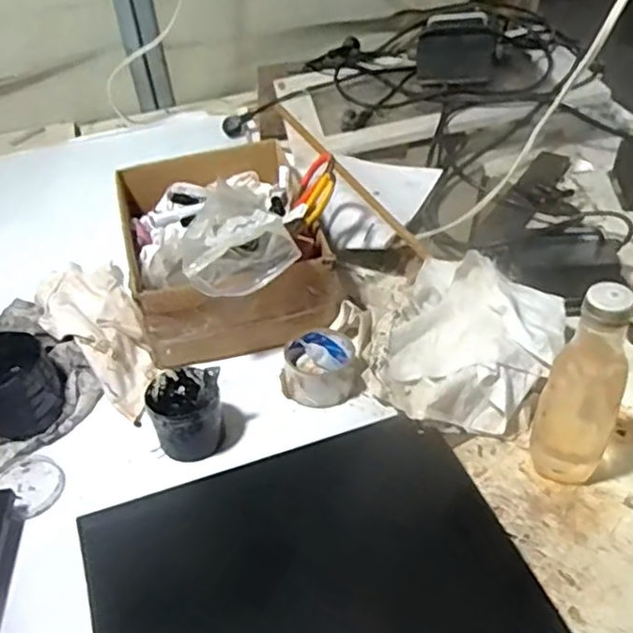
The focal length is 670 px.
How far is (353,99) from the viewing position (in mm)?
1321

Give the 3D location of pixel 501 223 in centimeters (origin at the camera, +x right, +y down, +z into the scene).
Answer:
(29.2, -14.2, 109.5)

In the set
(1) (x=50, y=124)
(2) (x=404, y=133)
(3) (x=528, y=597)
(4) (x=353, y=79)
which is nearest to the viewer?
(3) (x=528, y=597)

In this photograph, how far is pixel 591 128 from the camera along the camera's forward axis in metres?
1.333

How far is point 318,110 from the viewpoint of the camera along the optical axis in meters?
1.288

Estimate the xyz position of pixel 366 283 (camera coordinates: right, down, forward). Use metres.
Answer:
(0.075, -0.046, 1.024)

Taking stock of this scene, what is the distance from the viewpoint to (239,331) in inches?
34.30

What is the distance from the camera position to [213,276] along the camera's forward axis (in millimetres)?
807

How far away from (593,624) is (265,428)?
1.329 feet

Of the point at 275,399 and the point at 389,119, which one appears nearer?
the point at 275,399

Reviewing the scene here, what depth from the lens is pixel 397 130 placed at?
1.213 meters

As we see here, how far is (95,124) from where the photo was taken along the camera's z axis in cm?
150.7

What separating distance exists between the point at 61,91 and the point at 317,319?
1.006 meters

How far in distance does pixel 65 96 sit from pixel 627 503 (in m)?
1.407

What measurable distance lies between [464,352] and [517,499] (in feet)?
0.567

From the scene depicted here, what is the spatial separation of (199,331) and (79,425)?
18.9cm

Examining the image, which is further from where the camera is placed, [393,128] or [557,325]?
[393,128]

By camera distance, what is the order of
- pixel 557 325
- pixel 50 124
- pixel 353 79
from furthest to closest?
pixel 50 124 → pixel 353 79 → pixel 557 325

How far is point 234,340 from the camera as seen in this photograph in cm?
88.0

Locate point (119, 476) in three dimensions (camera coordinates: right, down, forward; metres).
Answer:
(-0.226, 0.185, 0.749)

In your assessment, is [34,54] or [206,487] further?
[34,54]

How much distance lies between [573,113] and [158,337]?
2.899ft

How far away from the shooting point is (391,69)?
1361mm
